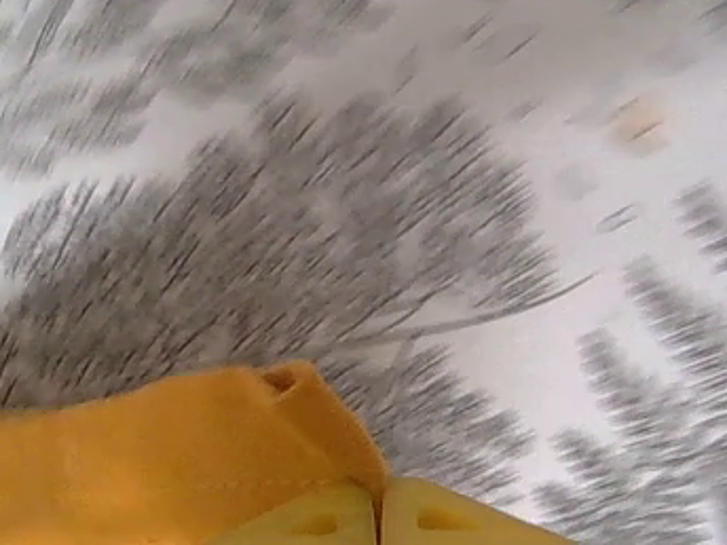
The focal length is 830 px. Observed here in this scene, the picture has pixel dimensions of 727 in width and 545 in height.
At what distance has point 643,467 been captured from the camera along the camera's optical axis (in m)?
0.177

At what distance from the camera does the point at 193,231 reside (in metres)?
0.165

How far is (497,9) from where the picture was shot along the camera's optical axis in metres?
0.166

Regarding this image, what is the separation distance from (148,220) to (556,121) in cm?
8.5

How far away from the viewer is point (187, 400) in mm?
155

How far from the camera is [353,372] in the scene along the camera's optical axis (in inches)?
6.70

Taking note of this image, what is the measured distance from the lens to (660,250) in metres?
0.173

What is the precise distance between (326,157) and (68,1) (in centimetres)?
6.0

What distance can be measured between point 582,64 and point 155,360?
10.6 centimetres

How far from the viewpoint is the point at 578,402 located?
0.175 meters

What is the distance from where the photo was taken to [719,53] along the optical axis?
0.560 ft

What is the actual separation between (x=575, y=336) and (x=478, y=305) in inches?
0.86

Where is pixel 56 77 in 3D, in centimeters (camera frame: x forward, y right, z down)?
(16.0, -6.1, -3.9)

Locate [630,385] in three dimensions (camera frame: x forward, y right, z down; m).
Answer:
(0.175, 0.056, 0.024)

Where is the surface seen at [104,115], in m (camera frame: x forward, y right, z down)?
(0.162, -0.051, -0.031)

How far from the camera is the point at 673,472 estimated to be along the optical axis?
7.00 inches

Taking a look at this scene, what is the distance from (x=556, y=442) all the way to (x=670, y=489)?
0.027 meters
